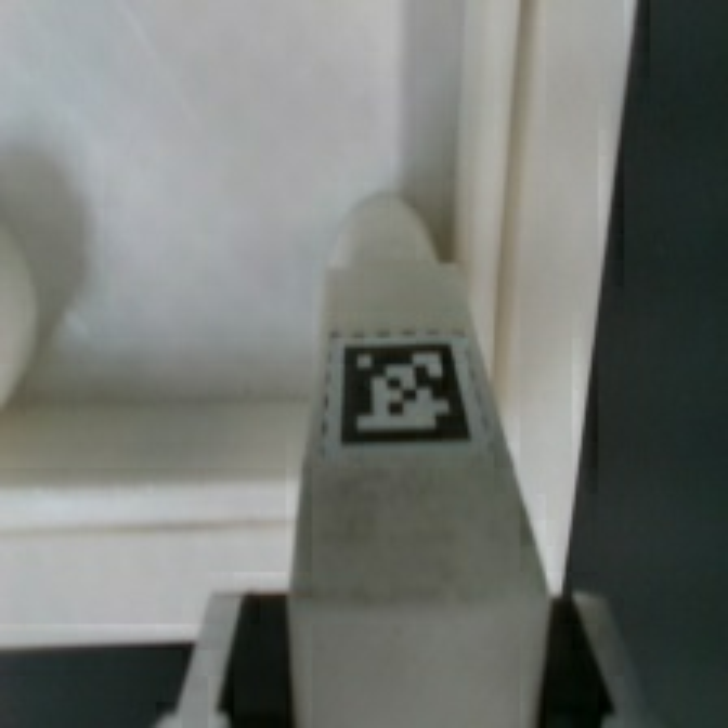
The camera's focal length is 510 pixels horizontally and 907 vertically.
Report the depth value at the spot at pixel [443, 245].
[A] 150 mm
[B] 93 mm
[A] 150 mm
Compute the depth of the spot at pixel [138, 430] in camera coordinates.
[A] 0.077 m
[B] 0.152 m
[B] 0.152 m
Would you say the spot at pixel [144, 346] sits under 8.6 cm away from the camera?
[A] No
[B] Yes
[A] No
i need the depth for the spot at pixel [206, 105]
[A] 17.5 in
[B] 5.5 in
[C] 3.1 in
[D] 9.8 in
[B] 5.5 in
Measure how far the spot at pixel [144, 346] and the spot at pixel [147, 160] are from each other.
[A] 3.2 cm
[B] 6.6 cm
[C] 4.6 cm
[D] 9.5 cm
[A] 3.2 cm
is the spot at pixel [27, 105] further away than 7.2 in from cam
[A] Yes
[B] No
[B] No
